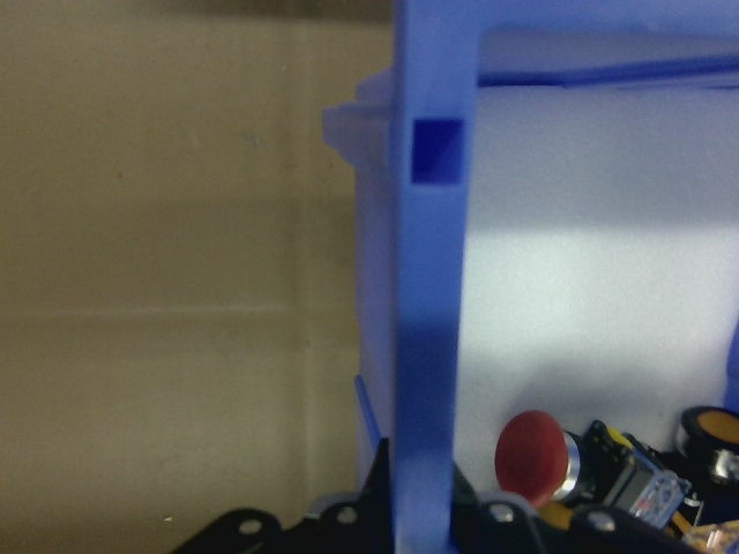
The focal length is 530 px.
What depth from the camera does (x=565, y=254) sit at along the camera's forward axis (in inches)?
8.81

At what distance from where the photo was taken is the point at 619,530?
10.7cm

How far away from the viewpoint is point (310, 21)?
0.32 metres

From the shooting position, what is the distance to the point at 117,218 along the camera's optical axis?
0.33 metres

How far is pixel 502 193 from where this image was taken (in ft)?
0.69

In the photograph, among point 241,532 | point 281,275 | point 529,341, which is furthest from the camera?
point 281,275

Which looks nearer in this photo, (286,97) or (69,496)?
(286,97)

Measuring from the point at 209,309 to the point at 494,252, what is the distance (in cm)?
21.8

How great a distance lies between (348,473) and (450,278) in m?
0.35

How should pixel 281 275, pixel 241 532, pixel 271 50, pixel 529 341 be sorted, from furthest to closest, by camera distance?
pixel 281 275 → pixel 271 50 → pixel 529 341 → pixel 241 532

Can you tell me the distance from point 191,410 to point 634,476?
0.29m

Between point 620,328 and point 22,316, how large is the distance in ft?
1.15

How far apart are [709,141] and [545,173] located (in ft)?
0.24

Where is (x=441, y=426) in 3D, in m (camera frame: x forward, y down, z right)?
(0.108, 0.030, 0.014)

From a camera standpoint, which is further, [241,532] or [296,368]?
[296,368]

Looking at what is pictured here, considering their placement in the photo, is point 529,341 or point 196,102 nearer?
point 529,341

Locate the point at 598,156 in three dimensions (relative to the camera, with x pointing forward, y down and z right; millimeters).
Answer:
(214, -48, 90)

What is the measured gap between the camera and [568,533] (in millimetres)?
107

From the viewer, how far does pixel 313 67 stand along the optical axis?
328mm

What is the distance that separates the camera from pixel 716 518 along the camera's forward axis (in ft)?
0.77

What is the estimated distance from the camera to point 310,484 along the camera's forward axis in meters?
0.41

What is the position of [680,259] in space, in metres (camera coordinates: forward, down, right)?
(0.234, -0.007, 0.135)

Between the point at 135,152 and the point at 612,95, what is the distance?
265 mm
